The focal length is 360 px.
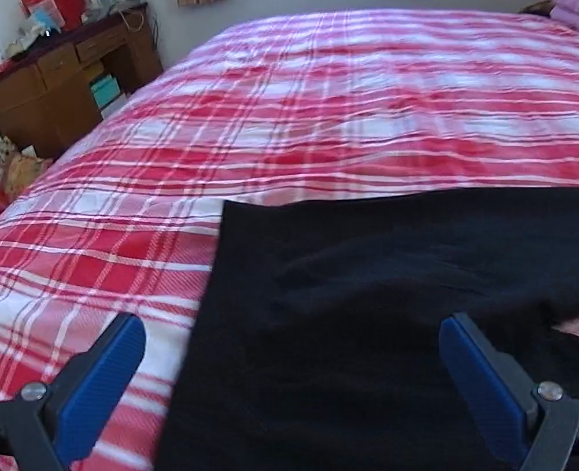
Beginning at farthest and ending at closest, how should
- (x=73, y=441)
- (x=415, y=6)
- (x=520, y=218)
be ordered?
1. (x=415, y=6)
2. (x=520, y=218)
3. (x=73, y=441)

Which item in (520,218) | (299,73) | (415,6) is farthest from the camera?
(415,6)

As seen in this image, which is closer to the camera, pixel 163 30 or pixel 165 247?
pixel 165 247

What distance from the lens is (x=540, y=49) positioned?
598mm

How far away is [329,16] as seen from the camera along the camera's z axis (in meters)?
1.013

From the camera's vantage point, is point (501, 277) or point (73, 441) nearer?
point (73, 441)

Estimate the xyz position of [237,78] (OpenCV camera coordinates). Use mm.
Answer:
(-92, -274, 574)

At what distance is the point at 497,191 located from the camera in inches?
11.00

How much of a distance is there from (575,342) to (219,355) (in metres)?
0.221

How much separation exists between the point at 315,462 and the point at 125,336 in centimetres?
12.2

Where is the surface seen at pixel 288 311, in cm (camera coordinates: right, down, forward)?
(0.0, 4.9, 22.5)

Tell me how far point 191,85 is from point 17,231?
38.4 centimetres

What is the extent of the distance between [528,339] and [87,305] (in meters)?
0.303

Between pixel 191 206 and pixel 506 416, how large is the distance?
301 millimetres

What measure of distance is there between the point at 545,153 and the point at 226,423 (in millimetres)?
405

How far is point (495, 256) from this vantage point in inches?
9.12

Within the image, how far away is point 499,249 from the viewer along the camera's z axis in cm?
23.6

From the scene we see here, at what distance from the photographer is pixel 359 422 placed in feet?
0.557

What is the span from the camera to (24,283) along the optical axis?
256mm

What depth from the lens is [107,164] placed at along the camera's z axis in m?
0.396

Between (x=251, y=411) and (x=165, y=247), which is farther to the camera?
(x=165, y=247)

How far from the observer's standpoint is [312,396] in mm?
185

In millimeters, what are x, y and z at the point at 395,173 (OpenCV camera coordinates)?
(102, -59, 325)
